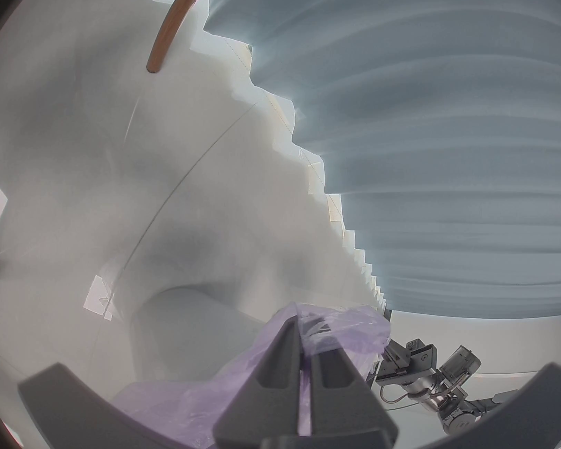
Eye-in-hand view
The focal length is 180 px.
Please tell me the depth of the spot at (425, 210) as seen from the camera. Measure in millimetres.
~506 millimetres.
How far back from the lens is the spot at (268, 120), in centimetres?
~45.4 centimetres.
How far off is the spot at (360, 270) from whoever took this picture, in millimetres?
~1003 millimetres.
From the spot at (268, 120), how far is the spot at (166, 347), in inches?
~22.6 inches.
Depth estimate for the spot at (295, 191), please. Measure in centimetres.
~54.5 centimetres.
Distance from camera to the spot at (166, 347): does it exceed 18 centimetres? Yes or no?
Yes.
